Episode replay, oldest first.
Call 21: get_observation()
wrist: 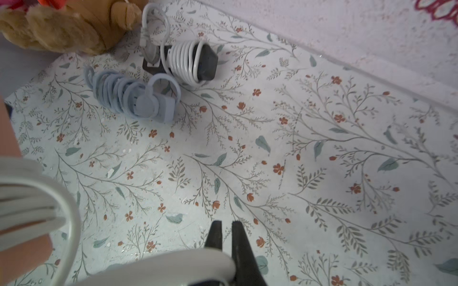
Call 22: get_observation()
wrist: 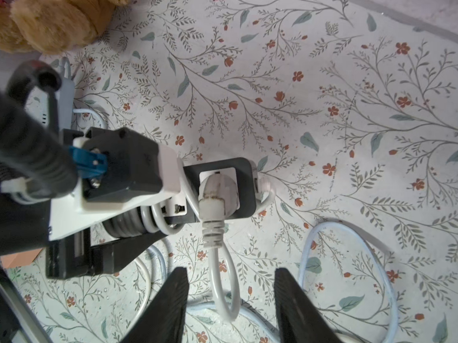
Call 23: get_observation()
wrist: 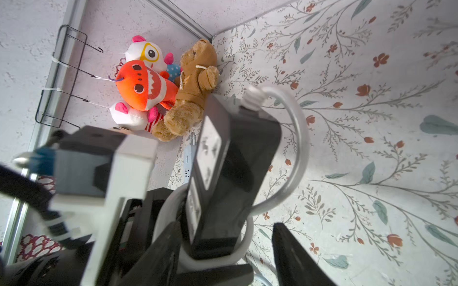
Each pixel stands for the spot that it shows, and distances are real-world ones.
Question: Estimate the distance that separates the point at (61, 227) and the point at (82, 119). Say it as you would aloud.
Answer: fifty-three centimetres

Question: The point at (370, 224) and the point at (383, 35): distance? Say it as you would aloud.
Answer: twenty-three centimetres

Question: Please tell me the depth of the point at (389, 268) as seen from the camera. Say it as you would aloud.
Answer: eighteen centimetres

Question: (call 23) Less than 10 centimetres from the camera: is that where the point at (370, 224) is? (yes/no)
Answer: no

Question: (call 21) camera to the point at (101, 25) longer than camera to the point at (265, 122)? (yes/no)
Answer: yes

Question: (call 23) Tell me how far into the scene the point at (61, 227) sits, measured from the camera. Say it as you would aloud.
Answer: nine centimetres

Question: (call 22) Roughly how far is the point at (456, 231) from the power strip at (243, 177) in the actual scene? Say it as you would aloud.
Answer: twenty-nine centimetres

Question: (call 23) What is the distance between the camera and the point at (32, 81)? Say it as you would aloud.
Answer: forty-one centimetres

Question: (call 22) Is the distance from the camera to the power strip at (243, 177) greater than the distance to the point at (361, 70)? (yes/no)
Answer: no

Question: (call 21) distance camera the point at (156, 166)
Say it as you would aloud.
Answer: twenty-eight centimetres

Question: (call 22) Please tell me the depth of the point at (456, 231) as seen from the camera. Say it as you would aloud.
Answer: twenty-four centimetres

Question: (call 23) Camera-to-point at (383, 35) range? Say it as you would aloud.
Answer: twenty-two centimetres

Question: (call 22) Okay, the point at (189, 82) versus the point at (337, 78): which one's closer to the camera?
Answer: the point at (337, 78)

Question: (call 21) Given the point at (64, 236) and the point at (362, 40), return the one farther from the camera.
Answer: the point at (362, 40)

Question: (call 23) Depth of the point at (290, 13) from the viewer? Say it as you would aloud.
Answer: thirty-five centimetres

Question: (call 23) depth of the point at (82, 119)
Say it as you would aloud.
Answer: forty-seven centimetres

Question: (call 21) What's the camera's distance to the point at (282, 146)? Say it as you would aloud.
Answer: twenty-seven centimetres

